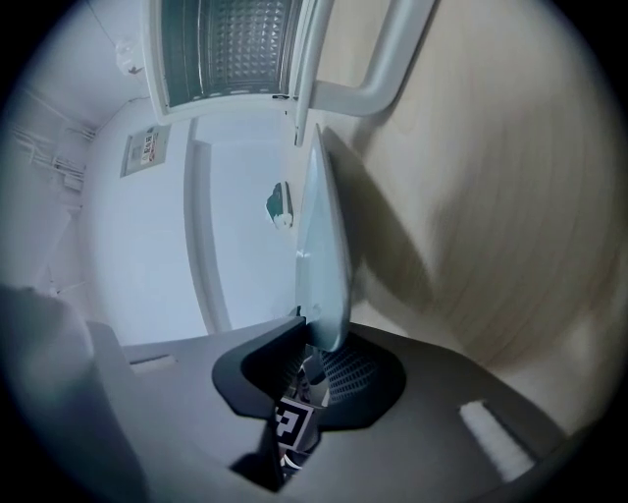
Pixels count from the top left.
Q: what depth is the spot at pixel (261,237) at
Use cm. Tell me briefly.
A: The distance from the camera to the spot at pixel (261,237) is 115.9 cm.
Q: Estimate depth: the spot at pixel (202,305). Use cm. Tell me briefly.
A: The spot at pixel (202,305) sits 96.7 cm from the camera.
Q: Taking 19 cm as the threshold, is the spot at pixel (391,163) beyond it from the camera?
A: No.
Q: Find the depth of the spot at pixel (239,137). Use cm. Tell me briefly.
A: In this image, the depth of the spot at pixel (239,137) is roughly 98.3 cm.
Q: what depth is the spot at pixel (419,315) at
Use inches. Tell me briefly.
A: The depth of the spot at pixel (419,315) is 3.0 in.
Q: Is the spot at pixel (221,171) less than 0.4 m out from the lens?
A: No.
